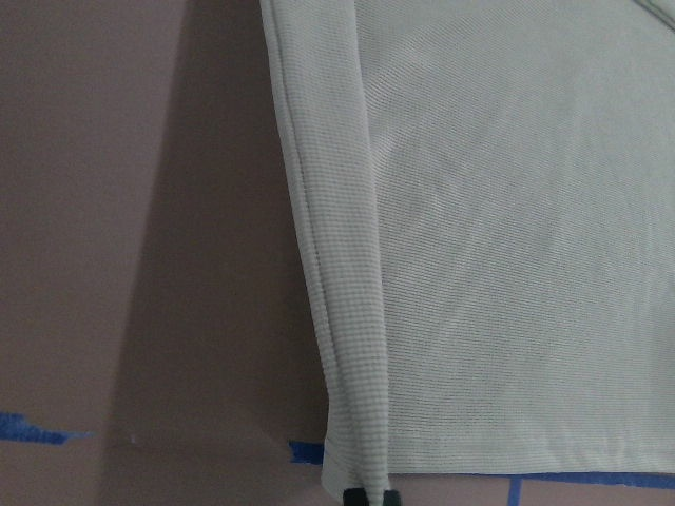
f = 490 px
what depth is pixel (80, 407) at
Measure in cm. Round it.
Estimated at 20 cm.

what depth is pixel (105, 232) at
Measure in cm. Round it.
Estimated at 21 cm.

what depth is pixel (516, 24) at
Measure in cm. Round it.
Estimated at 34 cm.

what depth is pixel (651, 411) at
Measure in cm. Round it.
Estimated at 37 cm.

